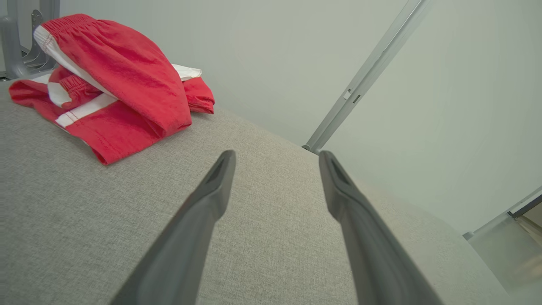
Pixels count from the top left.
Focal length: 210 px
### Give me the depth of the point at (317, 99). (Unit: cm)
Approx. 64.0 cm

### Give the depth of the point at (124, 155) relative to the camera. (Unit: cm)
Approx. 22.1 cm

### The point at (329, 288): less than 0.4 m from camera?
Yes

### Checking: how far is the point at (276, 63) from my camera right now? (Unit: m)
Approx. 0.592 m

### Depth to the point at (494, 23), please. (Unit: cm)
Approx. 52.9 cm

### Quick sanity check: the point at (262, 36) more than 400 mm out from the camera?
Yes

